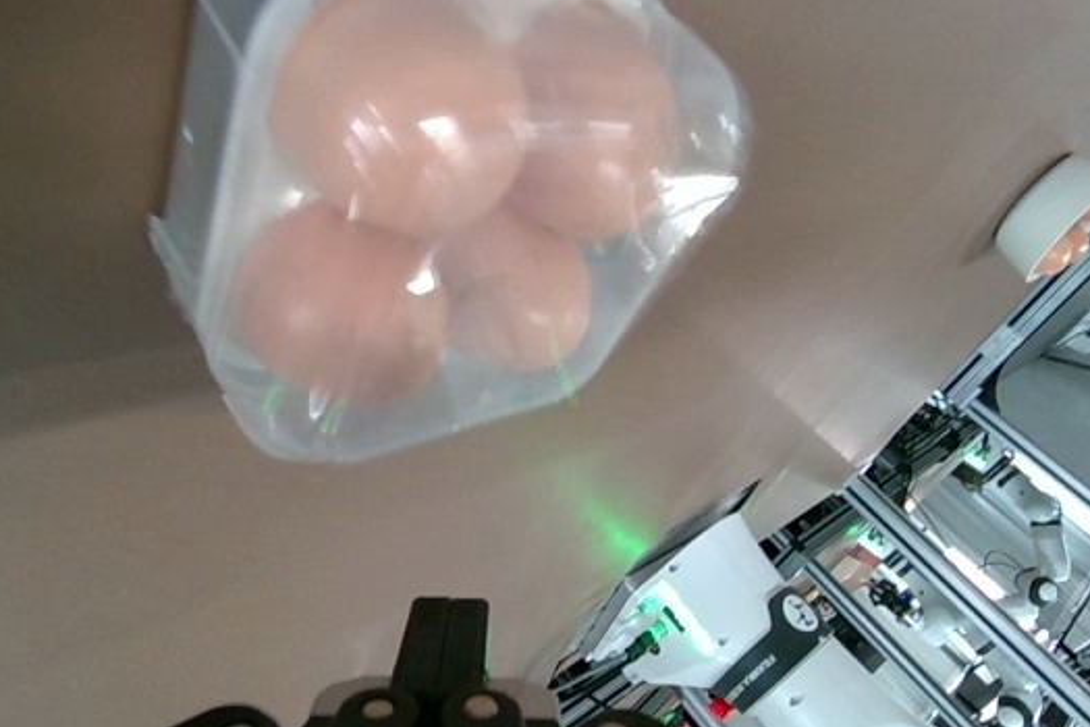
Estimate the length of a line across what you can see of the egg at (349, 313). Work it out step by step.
Real size ≈ 4.3 cm
Edge pixels: (237, 268), (443, 351)
Size in pixels = sqrt((443 - 237)^2 + (351 - 268)^2) = 222 px
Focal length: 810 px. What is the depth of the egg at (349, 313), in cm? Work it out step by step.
Depth = focal length * real size / size in pixels = 810 * 4.3 / 222 = 15.7 cm
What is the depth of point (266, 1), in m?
0.123
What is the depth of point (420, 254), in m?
0.162
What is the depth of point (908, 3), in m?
0.321
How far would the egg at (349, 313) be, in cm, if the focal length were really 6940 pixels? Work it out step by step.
Depth = focal length * real size / size in pixels = 6940 * 4.3 / 222 = 134.4 cm
